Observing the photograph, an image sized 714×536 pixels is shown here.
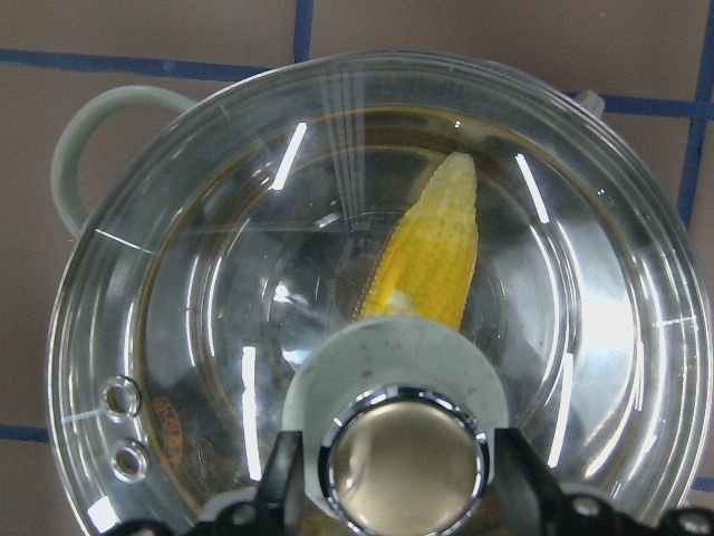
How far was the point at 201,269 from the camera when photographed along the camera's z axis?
0.236 m

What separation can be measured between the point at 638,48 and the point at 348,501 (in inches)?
11.89

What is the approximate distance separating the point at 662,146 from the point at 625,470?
0.199 meters

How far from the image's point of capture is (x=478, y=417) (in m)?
0.156

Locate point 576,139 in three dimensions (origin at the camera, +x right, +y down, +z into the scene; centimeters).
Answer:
(8.1, -4.8, 19.6)

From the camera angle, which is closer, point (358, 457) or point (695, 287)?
point (358, 457)

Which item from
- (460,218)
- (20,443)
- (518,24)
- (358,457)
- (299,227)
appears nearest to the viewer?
(358,457)

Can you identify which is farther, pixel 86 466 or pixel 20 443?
pixel 20 443

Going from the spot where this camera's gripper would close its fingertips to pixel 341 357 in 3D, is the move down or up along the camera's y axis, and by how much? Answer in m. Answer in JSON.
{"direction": "up", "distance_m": 0.031}

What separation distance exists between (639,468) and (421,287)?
0.114 meters

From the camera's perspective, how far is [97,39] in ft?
1.002

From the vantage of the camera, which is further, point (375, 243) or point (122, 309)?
point (375, 243)

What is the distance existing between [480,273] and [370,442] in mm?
157

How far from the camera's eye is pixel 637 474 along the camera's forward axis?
0.206 meters

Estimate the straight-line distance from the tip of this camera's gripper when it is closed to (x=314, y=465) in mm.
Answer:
29

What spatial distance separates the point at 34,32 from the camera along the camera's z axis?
30.5cm

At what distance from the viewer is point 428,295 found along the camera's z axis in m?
0.235

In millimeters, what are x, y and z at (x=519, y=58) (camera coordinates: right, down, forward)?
(92, -122, 304)

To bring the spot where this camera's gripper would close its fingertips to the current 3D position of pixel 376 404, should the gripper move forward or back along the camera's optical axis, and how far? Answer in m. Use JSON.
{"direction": "back", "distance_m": 0.023}

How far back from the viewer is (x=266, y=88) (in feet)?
0.625

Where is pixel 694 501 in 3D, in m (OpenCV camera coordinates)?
(0.221, 0.159, 0.342)

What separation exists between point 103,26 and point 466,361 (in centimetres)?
29.1

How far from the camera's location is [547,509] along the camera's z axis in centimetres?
11.4

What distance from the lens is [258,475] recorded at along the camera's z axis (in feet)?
0.842

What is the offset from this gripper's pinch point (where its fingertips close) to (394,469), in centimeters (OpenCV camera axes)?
(-0.3, -0.6, -2.5)

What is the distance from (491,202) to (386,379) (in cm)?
13.0

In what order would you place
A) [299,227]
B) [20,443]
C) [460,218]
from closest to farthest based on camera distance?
[460,218] → [299,227] → [20,443]
